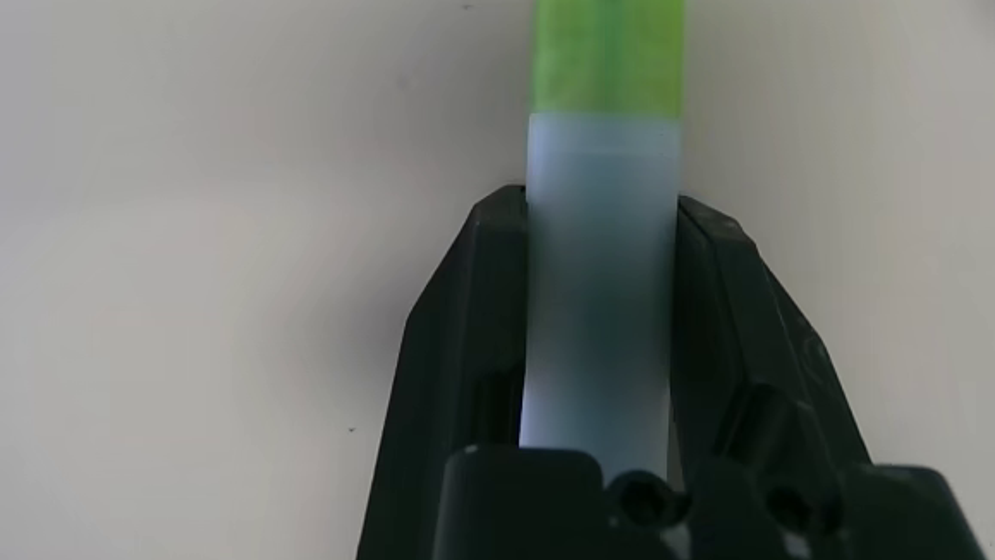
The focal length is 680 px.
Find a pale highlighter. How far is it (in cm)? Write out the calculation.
Pixel: (602, 208)
Edge pixels: (525, 192), (678, 198)
Apparent size = sqrt((678 - 525)**2 + (198 - 192)**2) = 153 px
True size ~ 2.4 cm
Depth = focal length * true size / apparent size = 680 * 2.4 / 153 = 10.7 cm
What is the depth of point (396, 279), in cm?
11.9
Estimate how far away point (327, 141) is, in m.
0.12
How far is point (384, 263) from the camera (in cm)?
11.9
